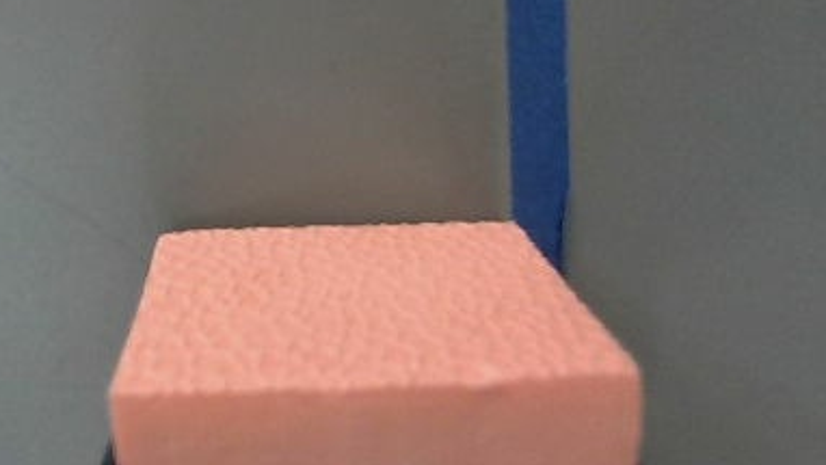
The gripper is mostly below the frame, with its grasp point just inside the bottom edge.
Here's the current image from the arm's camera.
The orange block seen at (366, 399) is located 5.3 cm from the end effector's fingertips.
